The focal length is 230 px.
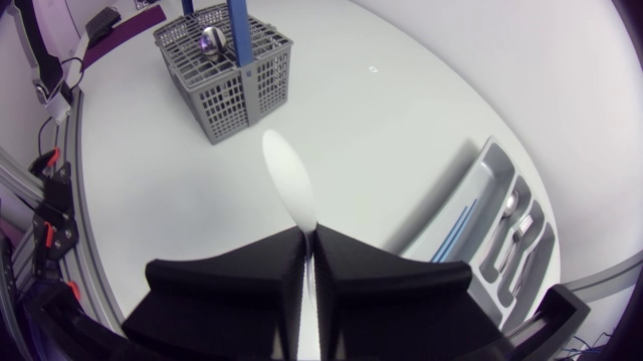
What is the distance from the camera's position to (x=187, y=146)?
0.313 metres

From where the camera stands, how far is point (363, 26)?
0.540 m

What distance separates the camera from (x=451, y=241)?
0.935 feet

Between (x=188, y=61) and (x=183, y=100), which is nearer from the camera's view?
(x=188, y=61)

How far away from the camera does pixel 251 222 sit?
27.5cm

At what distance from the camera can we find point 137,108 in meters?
0.337

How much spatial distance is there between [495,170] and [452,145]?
10.9cm

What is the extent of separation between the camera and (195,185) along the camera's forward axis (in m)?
0.287

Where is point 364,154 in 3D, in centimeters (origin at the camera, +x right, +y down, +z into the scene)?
(7.8, -2.1, 33.9)

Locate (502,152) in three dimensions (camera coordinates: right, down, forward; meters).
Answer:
(0.354, -0.030, 0.315)

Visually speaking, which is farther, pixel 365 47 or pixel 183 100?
pixel 365 47

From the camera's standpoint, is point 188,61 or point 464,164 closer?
point 188,61

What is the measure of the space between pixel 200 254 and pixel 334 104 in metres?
0.309

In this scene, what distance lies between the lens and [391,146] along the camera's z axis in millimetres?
353

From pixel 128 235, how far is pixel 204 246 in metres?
0.129

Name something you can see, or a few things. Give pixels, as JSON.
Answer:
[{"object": "pale spoon", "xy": [288, 183]}]

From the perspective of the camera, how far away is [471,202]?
322 mm
